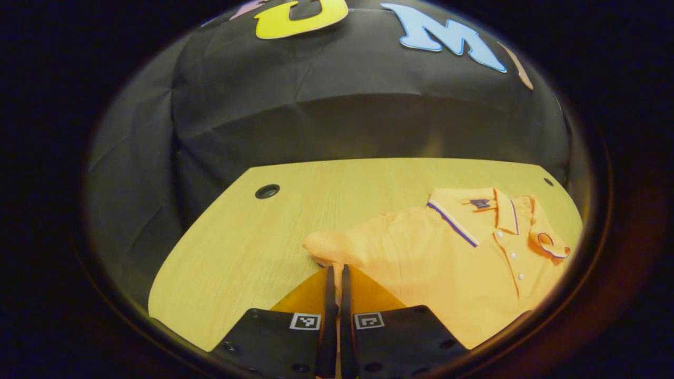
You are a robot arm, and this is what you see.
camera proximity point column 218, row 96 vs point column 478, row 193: Point column 478, row 193
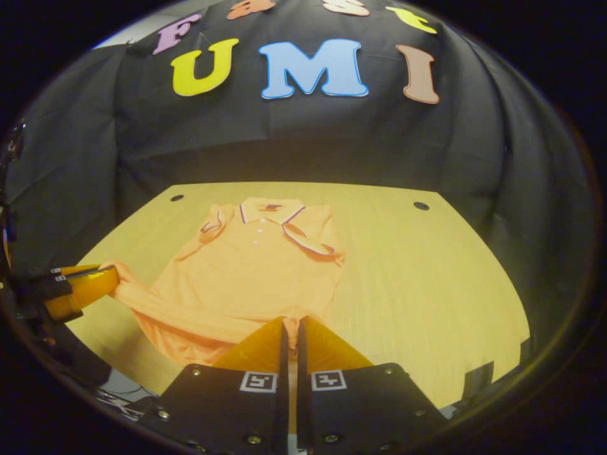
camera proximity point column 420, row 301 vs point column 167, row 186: Point column 420, row 301
